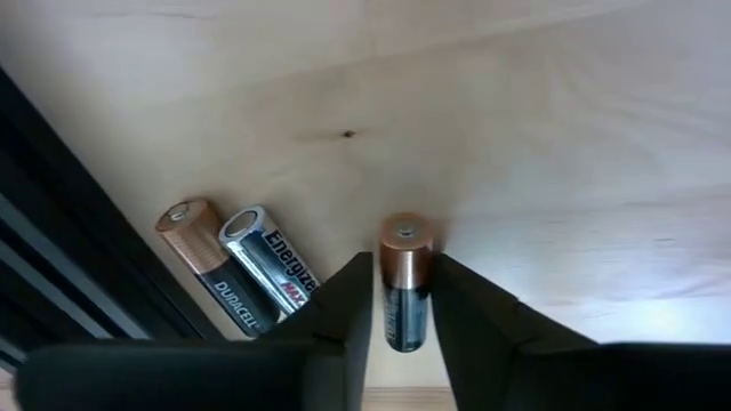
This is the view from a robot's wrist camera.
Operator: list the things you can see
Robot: Three batteries, black gripper fingers, a light wood surface and a black object with grey stripes on the left.
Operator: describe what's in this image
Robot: A wrist-camera view of a black gripper around a battery on a pale wooden surface, with two more batteries lying to the left next to a dark ridged object.
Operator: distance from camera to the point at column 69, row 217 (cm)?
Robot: 9.0 centimetres
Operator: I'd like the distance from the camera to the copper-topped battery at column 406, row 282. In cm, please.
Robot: 9.6 centimetres
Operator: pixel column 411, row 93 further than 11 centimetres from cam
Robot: Nope
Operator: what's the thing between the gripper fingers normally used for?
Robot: It's a battery, used to power small electronic devices.
